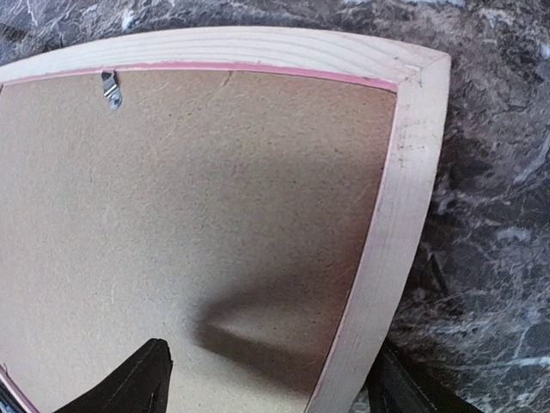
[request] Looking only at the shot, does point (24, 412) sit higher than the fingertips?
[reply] no
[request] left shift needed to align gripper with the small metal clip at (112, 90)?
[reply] yes
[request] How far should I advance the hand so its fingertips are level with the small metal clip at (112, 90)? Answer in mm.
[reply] 69
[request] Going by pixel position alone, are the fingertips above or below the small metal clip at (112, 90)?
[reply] below
